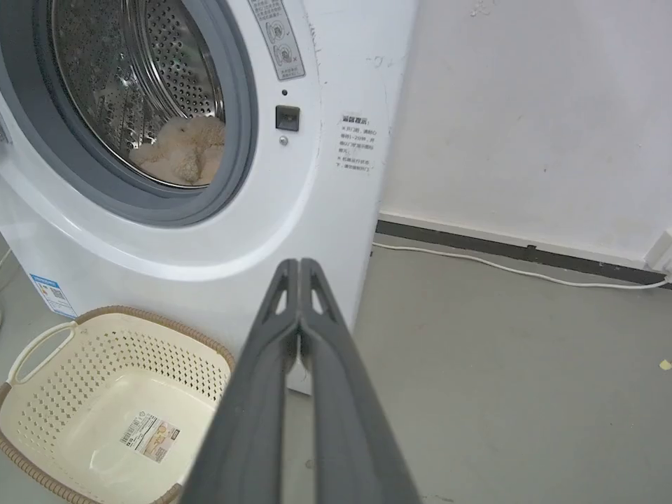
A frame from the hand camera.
Which is the closer of the two, the spot at pixel (x=530, y=246) or the spot at pixel (x=7, y=155)?

the spot at pixel (x=7, y=155)

Which is the closer of the two, the spot at pixel (x=533, y=143) or the cream plush laundry near (x=180, y=150)?

the cream plush laundry near (x=180, y=150)

Which is the closer of the two, the cream basket near (x=54, y=414) or the spot at pixel (x=2, y=101)?

the spot at pixel (x=2, y=101)

Which is the closer of the two, the spot at pixel (x=614, y=23) or the spot at pixel (x=68, y=246)?

the spot at pixel (x=68, y=246)

Next, the distance between the cream plush laundry near (x=180, y=150) and the spot at pixel (x=68, y=246). Spell it out.

two hundred thirty-five millimetres

Work out how far the spot at pixel (x=162, y=129) is from the camera's viewpoint. Spell it out.

five hundred seventy-eight millimetres

Measure how far the spot at pixel (x=7, y=155) and the cream basket near (x=54, y=414) are from each other. Spell it out.

three hundred ninety-eight millimetres

